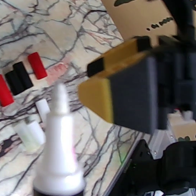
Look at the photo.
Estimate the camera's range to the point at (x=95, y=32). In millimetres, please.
507 mm
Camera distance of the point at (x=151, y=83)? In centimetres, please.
16.6 cm
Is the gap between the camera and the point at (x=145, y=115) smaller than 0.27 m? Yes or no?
yes
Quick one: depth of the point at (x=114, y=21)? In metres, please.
0.666 m
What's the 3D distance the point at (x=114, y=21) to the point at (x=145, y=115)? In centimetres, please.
54.3 cm
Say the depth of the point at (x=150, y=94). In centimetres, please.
16.9 cm
